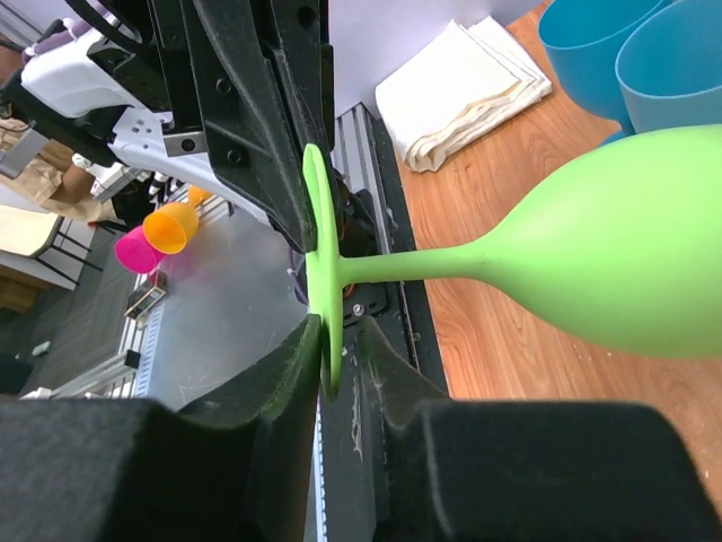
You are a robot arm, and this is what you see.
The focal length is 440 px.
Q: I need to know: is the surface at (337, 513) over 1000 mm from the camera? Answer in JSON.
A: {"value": false}
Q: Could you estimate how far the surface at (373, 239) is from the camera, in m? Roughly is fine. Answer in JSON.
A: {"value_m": 0.56}
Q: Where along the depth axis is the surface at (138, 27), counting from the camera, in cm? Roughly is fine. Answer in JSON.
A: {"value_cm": 25}
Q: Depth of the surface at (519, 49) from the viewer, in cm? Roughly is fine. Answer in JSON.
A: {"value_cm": 56}
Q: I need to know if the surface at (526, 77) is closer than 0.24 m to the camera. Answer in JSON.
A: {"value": false}
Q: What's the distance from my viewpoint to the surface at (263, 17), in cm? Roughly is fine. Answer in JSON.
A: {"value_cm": 15}
